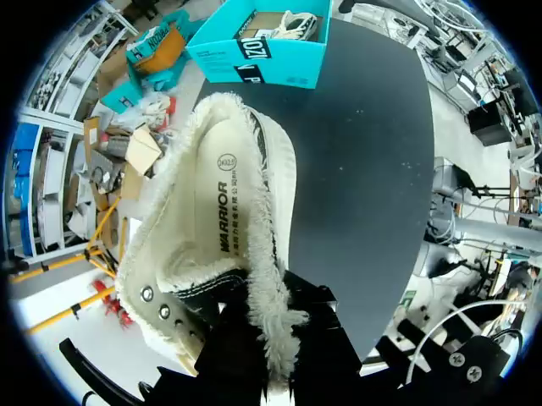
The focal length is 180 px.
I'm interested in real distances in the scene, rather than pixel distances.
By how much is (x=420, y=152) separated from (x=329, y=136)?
27.1 centimetres

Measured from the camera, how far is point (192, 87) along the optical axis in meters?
1.12

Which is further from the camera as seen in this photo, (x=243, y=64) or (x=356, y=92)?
(x=356, y=92)

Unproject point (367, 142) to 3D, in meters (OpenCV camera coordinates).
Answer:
(0.215, -0.154, 0.361)

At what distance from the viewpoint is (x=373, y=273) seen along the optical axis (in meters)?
0.38

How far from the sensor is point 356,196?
371 millimetres

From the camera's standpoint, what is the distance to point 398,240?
1.204ft

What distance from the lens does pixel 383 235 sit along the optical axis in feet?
1.21

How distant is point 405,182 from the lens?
1.176ft

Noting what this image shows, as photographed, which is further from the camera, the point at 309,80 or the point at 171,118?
the point at 171,118

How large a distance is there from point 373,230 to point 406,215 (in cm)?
10.8

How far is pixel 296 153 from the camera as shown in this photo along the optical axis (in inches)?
14.76

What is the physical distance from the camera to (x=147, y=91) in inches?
38.80

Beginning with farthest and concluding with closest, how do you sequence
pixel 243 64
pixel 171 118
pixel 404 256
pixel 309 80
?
1. pixel 171 118
2. pixel 404 256
3. pixel 309 80
4. pixel 243 64

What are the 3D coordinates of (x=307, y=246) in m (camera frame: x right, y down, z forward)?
(0.069, 0.085, 0.384)

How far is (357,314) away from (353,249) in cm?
19.4

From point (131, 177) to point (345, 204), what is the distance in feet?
5.24
